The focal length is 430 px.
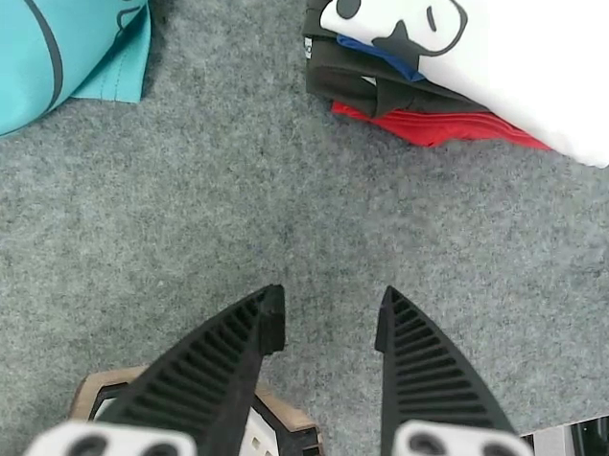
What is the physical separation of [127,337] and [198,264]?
0.179ft

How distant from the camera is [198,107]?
227 millimetres

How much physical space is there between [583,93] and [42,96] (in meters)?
0.23

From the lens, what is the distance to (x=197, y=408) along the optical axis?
86mm

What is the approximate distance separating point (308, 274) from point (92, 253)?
0.12 m

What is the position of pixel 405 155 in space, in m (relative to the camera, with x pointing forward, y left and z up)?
(0.245, -0.057, 0.041)

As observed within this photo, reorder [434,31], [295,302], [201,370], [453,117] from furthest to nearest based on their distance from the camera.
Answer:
1. [295,302]
2. [453,117]
3. [434,31]
4. [201,370]

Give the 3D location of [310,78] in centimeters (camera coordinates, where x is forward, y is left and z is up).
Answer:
(21.6, -0.3, 7.5)

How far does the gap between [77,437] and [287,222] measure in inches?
6.92

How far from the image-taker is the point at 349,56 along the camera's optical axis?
0.661 feet

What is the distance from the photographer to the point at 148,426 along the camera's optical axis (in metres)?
0.08

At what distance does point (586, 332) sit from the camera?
275 millimetres

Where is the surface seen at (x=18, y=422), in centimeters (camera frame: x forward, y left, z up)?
(23.5, 15.4, -10.5)

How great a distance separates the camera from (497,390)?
0.27m

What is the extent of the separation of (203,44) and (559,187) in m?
0.22

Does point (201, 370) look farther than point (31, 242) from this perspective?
No

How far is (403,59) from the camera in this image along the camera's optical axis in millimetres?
182

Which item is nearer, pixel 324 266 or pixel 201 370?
pixel 201 370

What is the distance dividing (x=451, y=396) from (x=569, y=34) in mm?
164

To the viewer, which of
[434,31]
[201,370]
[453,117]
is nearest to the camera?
[201,370]

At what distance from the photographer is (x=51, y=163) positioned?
222mm

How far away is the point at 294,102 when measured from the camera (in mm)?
233
